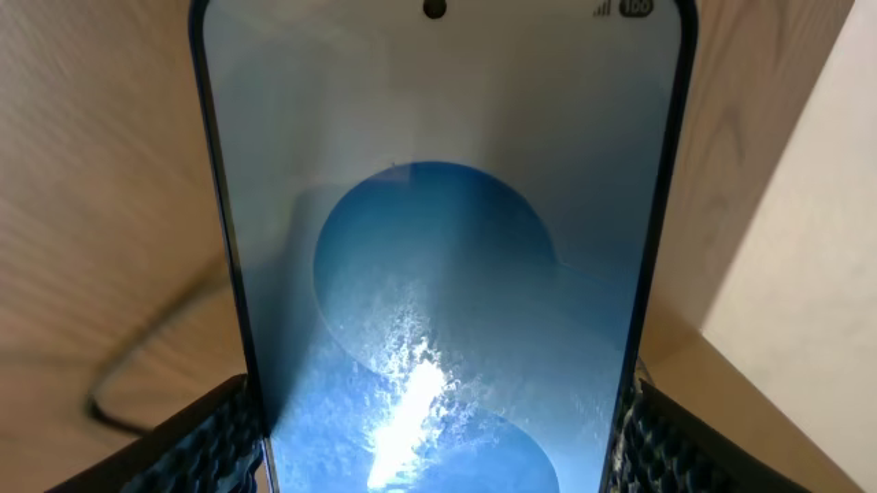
Q: How far across, left or right, is the phone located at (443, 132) from the jaws (millimeters)?
A: About 1 millimeter right, I think.
Q: From the gripper's perspective, how far above or below its aim is the phone (millimeters)?
A: The phone is 58 millimeters up.
